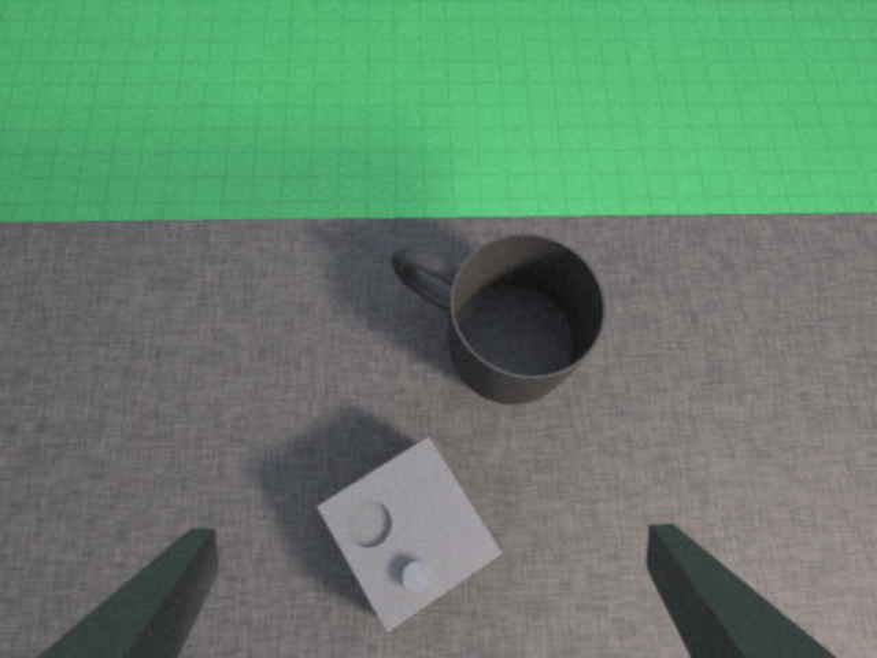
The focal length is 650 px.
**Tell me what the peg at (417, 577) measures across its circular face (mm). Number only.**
13

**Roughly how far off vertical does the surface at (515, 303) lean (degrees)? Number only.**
90

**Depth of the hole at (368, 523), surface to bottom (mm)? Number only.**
3

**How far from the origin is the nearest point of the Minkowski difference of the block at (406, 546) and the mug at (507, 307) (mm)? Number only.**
38

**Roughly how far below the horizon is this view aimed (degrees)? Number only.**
71

